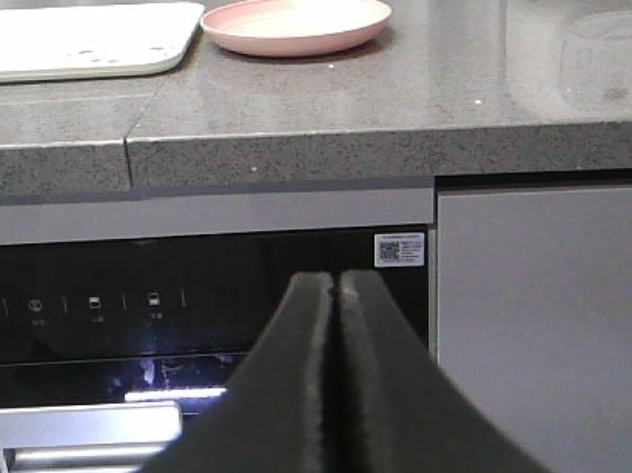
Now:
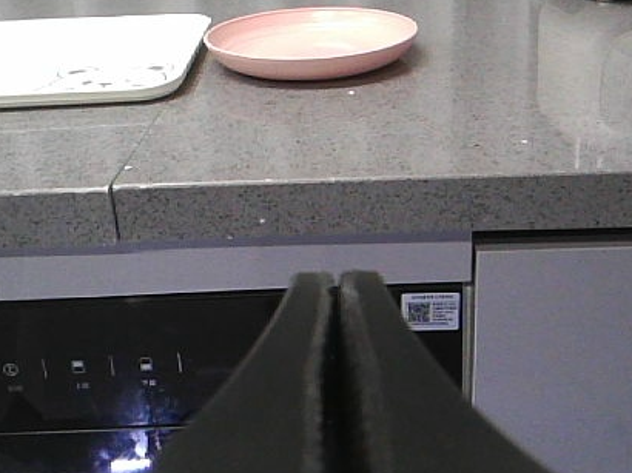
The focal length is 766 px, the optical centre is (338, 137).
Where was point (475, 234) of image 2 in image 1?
[437, 180]
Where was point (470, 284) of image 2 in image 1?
[434, 225]
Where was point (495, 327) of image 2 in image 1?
[455, 262]
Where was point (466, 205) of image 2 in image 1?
[427, 153]
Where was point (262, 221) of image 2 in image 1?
[254, 169]
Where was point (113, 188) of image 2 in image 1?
[126, 141]
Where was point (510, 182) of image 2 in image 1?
[464, 133]
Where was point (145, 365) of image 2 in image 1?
[153, 300]
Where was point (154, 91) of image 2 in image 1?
[157, 66]
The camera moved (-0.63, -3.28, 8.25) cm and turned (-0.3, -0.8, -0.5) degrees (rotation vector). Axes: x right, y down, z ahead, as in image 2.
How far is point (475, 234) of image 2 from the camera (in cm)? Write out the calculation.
In image 1: (437, 180)
Lens distortion: small
With the camera's turn undone = (437, 180) rotated by (0.3, 0.8, 0.5) degrees = (448, 177)
Disparity in y = 177 − 234 = -57 px
Pixels from centre = 177 − 137 = 40 px
Depth = (focal length × move down − pixels from centre × move ahead) ÷ disparity = (766 × (-3.28) − 40 × 8.25) ÷ (-57) = (-2512.48 − 330) ÷ (-57) = -2842.48 ÷ (-57) = 49.9 cm
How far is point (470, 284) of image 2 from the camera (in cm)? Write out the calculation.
In image 1: (434, 225)
Lens distortion: small
With the camera's turn undone = (434, 225) rotated by (0.3, 0.8, 0.5) degrees = (444, 222)
Disparity in y = 222 − 284 = -62 px
Pixels from centre = 222 − 137 = 85 px
Depth = (focal length × move down − pixels from centre × move ahead) ÷ disparity = (766 × (-3.28) − 85 × 8.25) ÷ (-62) = (-2512.48 − 701.25) ÷ (-62) = -3213.73 ÷ (-62) = 51.8 cm
